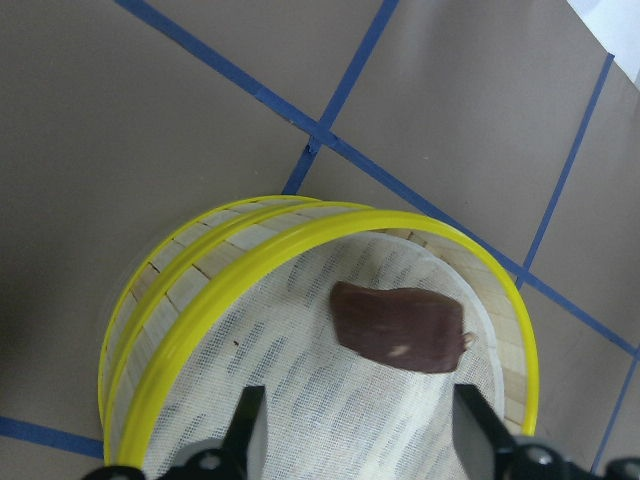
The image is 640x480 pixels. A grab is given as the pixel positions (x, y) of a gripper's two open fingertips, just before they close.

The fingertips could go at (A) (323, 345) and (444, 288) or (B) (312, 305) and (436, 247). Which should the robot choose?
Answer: A

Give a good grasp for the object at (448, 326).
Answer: [[387, 378], [389, 263]]

